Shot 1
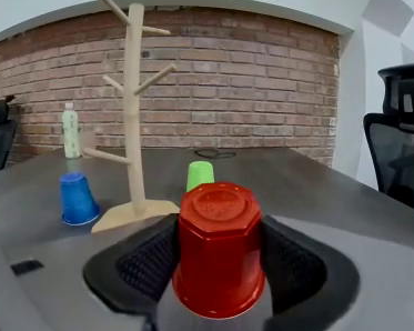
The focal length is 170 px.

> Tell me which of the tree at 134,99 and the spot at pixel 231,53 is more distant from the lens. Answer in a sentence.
That would be the spot at pixel 231,53.
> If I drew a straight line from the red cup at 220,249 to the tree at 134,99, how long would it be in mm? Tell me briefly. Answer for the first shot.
200 mm or so.
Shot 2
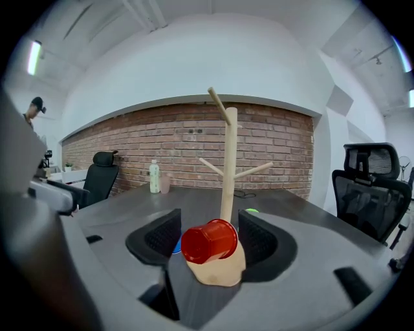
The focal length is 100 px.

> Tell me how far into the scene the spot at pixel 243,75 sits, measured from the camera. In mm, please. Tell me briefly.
544 mm.
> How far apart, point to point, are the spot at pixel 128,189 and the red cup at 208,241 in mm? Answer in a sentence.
I'd say 1126 mm.
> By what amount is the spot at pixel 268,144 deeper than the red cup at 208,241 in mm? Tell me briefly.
Estimated 596 mm.
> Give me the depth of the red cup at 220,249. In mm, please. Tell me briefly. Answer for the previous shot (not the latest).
87 mm or so.
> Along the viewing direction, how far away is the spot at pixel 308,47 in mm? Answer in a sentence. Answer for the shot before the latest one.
The depth is 657 mm.
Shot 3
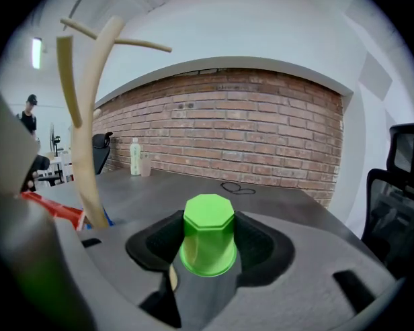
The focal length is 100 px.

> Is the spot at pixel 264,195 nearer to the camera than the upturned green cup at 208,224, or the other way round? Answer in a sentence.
I'd say the upturned green cup at 208,224.
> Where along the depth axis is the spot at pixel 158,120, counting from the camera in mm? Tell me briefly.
Close to 653 mm.
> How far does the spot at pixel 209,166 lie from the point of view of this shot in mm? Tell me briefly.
Approximately 611 mm.
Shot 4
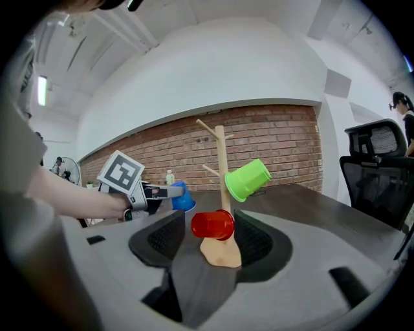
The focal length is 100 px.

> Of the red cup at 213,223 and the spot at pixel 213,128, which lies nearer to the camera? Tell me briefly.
The red cup at 213,223, by the look of it.
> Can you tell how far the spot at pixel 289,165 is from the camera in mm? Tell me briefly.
Depth: 663 mm.
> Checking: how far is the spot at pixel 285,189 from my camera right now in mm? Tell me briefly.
Around 591 mm.
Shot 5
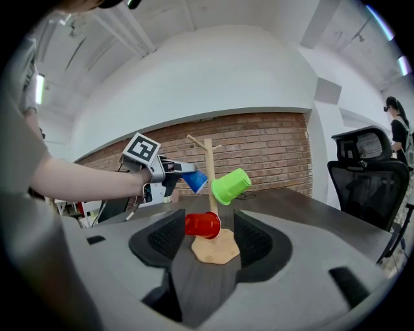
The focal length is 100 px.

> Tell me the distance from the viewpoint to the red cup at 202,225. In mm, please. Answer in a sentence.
The depth is 195 mm.
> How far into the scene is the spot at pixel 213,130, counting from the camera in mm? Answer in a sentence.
It's about 841 mm away.
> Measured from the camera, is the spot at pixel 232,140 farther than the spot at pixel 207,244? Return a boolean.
true
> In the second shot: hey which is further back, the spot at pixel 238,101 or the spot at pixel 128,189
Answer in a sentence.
It's the spot at pixel 128,189.
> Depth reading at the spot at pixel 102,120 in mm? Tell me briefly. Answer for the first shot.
Roughly 733 mm.
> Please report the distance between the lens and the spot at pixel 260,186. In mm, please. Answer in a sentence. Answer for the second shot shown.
The depth is 707 mm.
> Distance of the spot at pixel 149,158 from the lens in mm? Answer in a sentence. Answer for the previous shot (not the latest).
The depth is 976 mm.
